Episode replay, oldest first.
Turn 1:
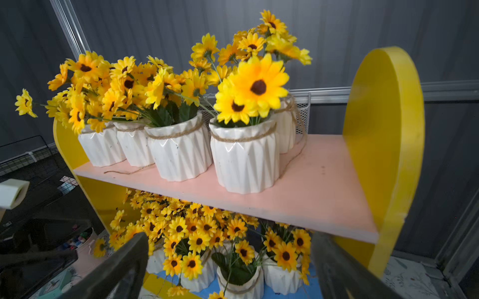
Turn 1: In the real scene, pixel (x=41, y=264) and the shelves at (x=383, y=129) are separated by 17 inches, point to point.
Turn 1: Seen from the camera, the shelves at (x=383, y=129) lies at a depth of 6 inches.
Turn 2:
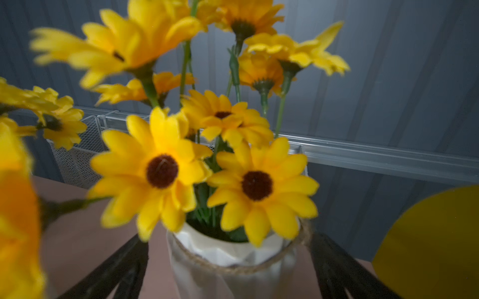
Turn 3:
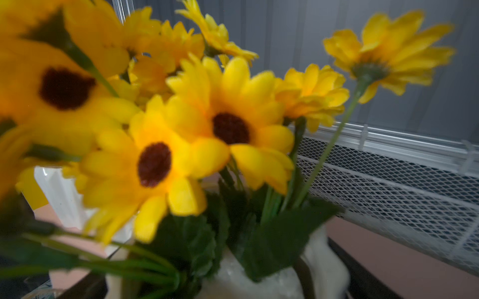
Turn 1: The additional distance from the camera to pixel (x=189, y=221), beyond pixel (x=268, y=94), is 9 inches.
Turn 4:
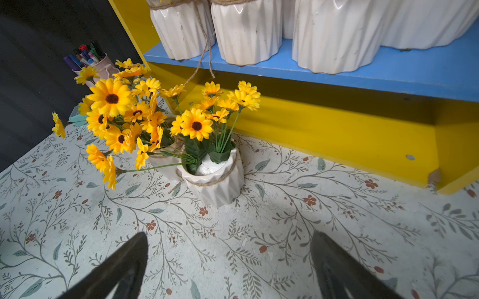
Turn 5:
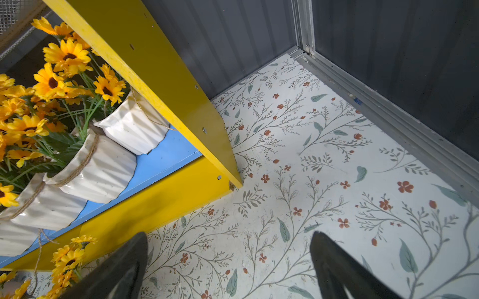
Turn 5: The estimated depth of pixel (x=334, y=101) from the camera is 14 inches.
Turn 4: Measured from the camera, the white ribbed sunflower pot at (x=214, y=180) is 9 inches away.
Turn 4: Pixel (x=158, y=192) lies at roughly 12 inches from the camera.
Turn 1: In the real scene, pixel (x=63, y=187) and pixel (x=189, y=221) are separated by 19 inches, point to point.
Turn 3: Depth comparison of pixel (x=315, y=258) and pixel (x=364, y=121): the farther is pixel (x=364, y=121).
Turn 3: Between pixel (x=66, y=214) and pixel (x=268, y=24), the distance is 15 inches.
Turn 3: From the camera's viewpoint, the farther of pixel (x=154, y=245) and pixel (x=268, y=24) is pixel (x=268, y=24).
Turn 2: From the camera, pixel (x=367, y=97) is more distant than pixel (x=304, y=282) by 4 inches.
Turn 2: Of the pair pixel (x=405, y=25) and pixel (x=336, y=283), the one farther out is pixel (x=405, y=25).
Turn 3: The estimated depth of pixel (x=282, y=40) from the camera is 12 inches.
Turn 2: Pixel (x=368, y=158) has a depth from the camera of 9 inches.
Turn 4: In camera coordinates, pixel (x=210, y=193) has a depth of 9 inches.
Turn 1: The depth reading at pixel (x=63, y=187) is 20 inches.
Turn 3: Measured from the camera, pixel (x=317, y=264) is 3 inches away.
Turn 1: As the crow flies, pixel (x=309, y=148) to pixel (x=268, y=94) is 8 inches.
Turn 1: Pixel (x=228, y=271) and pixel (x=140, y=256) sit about 11 inches from each other.
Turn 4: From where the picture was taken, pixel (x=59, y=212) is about 13 inches away.
